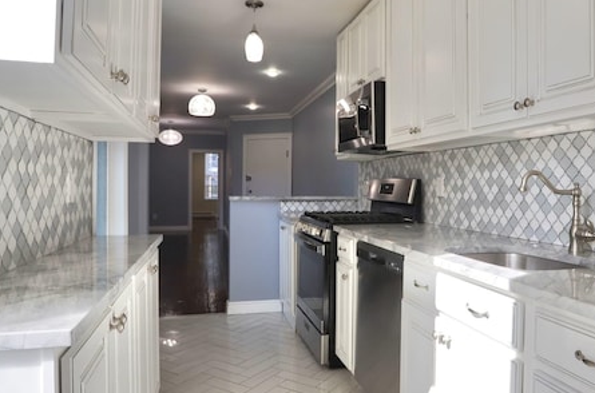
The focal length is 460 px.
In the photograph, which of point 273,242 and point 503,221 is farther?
point 273,242

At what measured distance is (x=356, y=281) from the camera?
2.47 m

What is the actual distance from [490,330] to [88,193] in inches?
78.8

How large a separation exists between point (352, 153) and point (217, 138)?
8538 millimetres

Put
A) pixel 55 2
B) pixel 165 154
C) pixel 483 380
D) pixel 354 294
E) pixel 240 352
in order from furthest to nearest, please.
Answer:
pixel 165 154 → pixel 240 352 → pixel 354 294 → pixel 483 380 → pixel 55 2

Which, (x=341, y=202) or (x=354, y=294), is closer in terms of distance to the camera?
(x=354, y=294)

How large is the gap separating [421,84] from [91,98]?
1.58 m

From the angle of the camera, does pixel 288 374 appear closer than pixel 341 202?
Yes

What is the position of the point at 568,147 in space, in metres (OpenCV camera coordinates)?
(1.07, -0.19, 1.75)

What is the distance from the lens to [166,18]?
11.3ft

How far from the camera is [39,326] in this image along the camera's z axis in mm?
846

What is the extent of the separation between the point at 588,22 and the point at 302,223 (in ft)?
7.63

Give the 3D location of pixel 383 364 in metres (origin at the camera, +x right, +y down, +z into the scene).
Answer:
(0.40, 0.78, 2.12)

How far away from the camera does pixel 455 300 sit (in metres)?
1.51

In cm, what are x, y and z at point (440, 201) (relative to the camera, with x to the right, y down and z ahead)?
(86, 3, 271)

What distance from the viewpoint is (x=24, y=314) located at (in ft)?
3.06

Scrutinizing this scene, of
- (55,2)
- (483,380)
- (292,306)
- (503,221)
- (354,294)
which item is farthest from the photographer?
(292,306)

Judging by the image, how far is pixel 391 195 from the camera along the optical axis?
10.5 feet

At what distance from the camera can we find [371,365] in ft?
7.43

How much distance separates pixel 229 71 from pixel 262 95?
143 cm

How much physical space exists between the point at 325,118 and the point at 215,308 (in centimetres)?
271

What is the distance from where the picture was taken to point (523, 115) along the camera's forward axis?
63.2 inches

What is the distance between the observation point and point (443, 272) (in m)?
1.60
